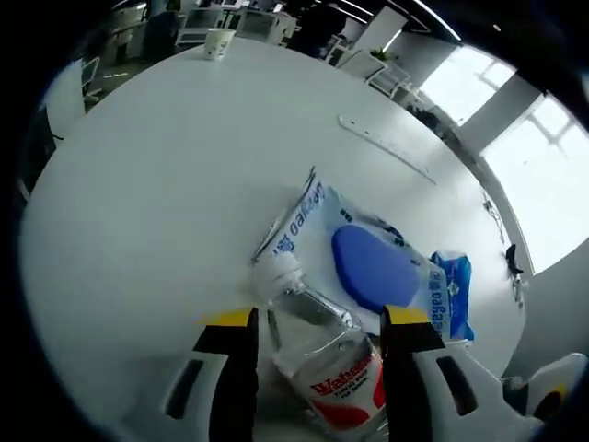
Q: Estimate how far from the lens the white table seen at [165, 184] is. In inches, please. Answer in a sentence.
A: From the viewpoint of this photo, the white table seen at [165, 184] is 5.2 in away.
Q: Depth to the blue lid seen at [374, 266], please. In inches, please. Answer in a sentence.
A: In this image, the depth of the blue lid seen at [374, 266] is roughly 6.8 in.
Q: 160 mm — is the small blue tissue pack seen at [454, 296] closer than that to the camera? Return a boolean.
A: False
